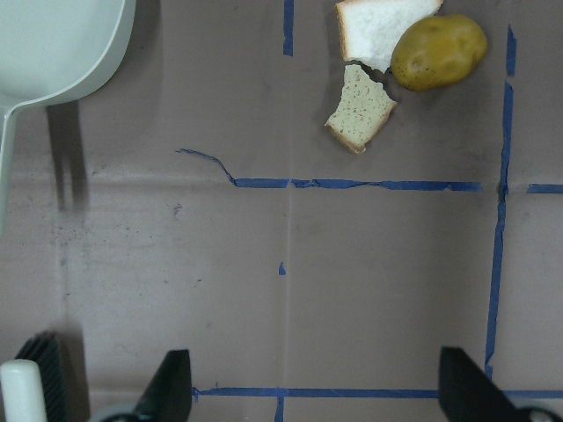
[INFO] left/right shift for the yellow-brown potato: right by 13 cm
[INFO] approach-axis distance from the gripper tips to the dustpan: 29 cm
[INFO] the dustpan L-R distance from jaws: left by 24 cm
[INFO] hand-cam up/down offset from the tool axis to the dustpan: up by 20 cm
